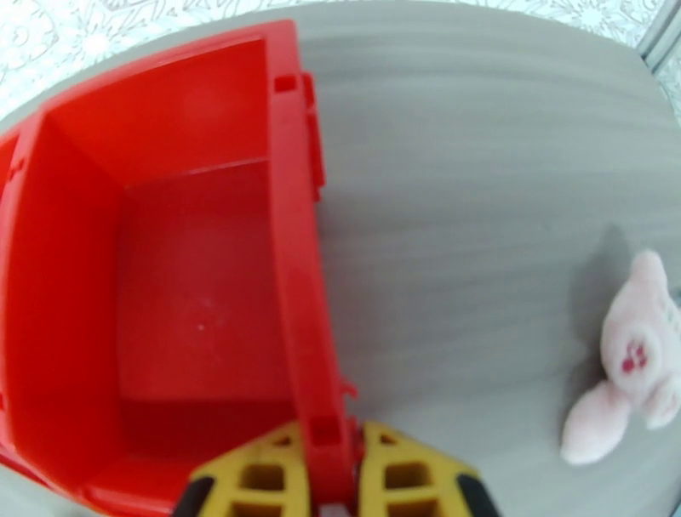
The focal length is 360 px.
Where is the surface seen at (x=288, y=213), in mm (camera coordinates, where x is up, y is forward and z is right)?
(11, 80, -11)

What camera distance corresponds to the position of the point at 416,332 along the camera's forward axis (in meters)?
0.15

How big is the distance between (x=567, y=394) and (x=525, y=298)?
0.06m

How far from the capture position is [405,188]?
0.17m

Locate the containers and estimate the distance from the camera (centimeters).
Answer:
(293,255), 7.7 centimeters

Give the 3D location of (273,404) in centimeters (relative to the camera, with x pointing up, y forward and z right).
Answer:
(-6.0, 13.9, -2.6)

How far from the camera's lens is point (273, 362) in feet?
0.47

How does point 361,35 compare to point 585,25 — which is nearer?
point 361,35

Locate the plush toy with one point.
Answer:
(634, 340)

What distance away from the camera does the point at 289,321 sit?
0.241 feet

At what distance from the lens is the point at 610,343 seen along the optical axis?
118 mm

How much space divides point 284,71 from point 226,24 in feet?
0.60

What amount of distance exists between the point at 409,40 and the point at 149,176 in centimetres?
17.9

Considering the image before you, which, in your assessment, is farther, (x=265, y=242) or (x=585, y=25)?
(x=585, y=25)

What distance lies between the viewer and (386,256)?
0.16m

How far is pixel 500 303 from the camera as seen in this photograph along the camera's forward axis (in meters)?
0.15

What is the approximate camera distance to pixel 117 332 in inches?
5.83

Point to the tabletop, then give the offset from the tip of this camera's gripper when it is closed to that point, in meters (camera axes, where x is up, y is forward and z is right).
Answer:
(477, 171), offset (0.095, 0.078, 0.069)

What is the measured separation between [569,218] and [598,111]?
10.6 centimetres
